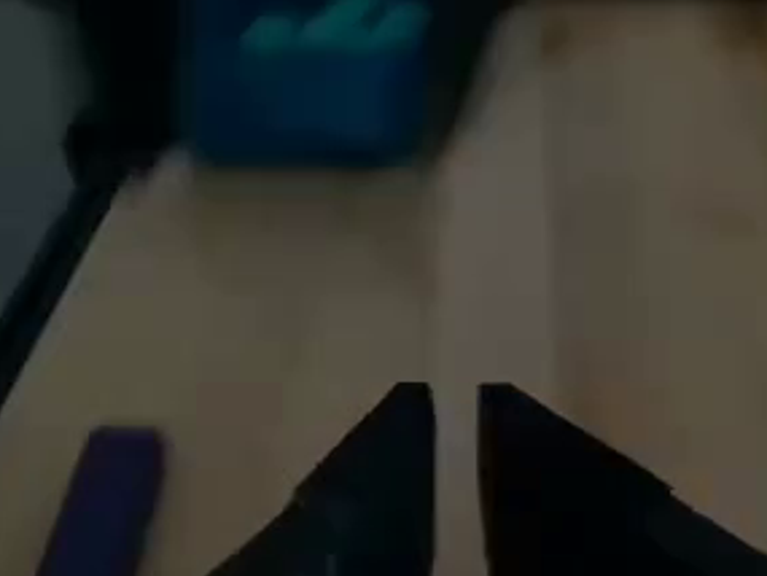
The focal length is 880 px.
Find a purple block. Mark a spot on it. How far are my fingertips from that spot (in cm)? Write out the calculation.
Where the fingertips would meet: at (460, 415), depth ≈ 10.9 cm
Purple block: at (106, 507), depth ≈ 26.3 cm
Forward = object depth − fingertip depth = 26.3 − 10.9 = 15.4 cm
Right of the fingertips ≈ -9.2 cm
Down from the fingertips ≈ 5.4 cm
Distance = √(forward² + right² + down²) = √(15.4² + (-9.2)² + 5.4²) = 18.7 cm
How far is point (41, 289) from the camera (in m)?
0.359
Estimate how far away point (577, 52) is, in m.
0.490
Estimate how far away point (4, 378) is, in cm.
32.3
